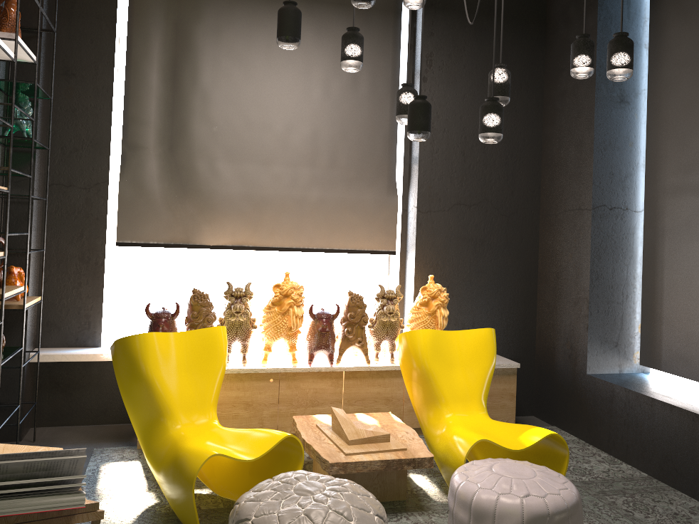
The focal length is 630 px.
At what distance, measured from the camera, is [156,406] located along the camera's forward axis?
3356mm

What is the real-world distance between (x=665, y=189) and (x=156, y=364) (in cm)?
364

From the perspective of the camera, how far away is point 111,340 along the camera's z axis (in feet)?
16.1

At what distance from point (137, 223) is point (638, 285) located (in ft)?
12.4

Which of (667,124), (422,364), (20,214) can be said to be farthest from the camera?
(667,124)

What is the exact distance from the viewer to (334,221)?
5039 millimetres

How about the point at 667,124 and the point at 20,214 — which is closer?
the point at 20,214

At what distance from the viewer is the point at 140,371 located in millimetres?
3322

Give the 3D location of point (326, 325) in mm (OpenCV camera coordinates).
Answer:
(-158, 432, 4328)

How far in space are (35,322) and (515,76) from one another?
4.17 metres

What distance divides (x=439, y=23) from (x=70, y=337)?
3699mm

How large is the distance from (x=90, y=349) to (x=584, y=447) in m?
3.59

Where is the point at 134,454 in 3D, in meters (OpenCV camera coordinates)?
(-1.36, 1.22, 4.08)

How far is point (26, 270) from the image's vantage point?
12.2 feet

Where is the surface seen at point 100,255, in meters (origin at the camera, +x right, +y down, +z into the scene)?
(-1.82, -0.05, 4.59)

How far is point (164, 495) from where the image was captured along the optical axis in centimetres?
325

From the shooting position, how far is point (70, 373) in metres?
4.58

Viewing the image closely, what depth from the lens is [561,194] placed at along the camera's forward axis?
4.99 meters

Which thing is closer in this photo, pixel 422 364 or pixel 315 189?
pixel 422 364

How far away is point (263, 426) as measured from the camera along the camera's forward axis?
14.3ft

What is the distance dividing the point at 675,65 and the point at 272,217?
3.15m

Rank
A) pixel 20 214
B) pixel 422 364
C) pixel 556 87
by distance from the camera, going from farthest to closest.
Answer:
pixel 556 87 → pixel 20 214 → pixel 422 364

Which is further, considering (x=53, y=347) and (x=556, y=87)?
(x=556, y=87)
